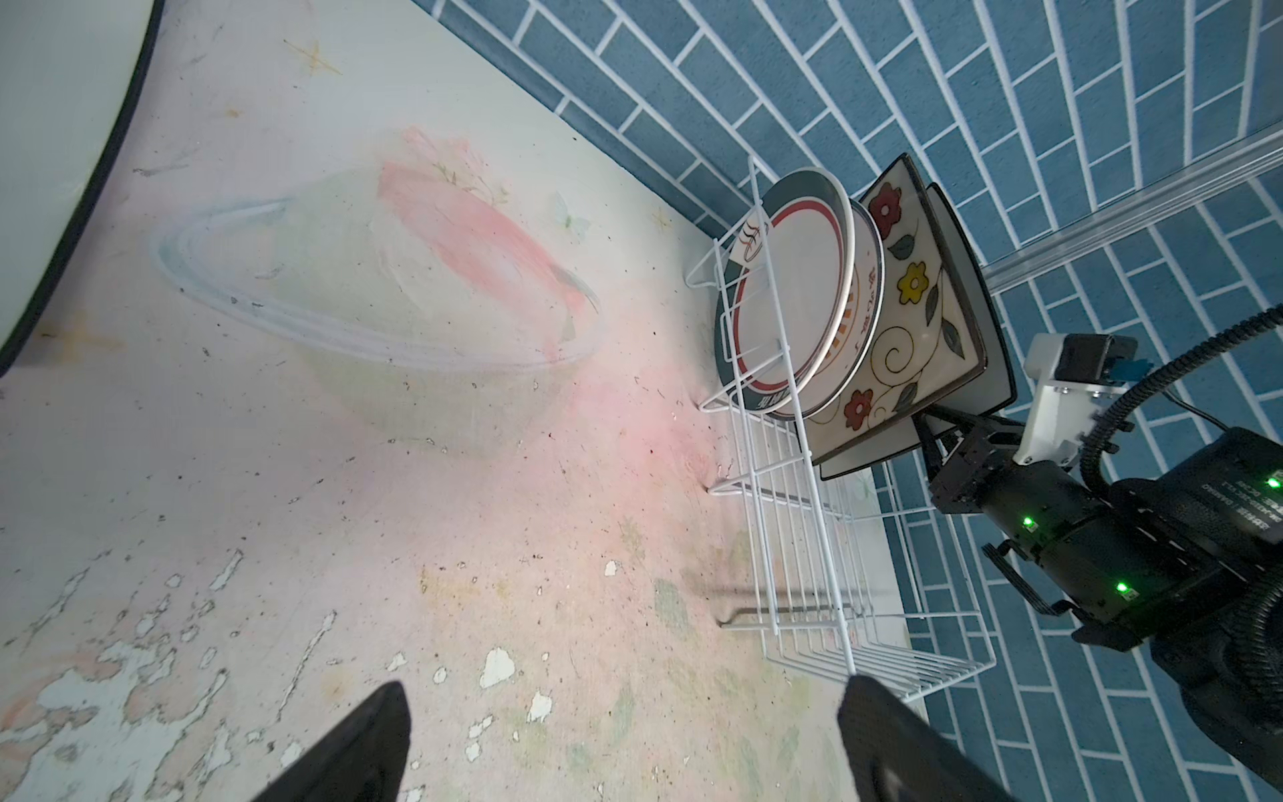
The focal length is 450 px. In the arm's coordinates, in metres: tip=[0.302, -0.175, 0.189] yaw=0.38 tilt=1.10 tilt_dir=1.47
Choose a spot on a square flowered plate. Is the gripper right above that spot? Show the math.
Square flowered plate: at (903, 313)
Where the gripper would land: (378, 669)
Gap right in the picture ~ 0.311 m
Gap up in the picture ~ 0.253 m
Picture right, in the arm's axes = (cos(yaw), sin(yaw)) = (cos(0.38), sin(0.38)) = (0.929, 0.371)
Picture up, in the arm's axes = (-sin(yaw), cos(yaw)) = (-0.371, 0.929)
Move = gap right * picture right + gap up * picture up = 0.311 * (0.929, 0.371) + 0.253 * (-0.371, 0.929) = (0.195, 0.350) m
Target = tip + move = (0.302, -0.175) + (0.195, 0.350) = (0.497, 0.175) m
Length of the move = sqrt(0.195**2 + 0.350**2) = 0.401 m
Lined up (within 0.02 m)? 0.401 >= 0.02, so no
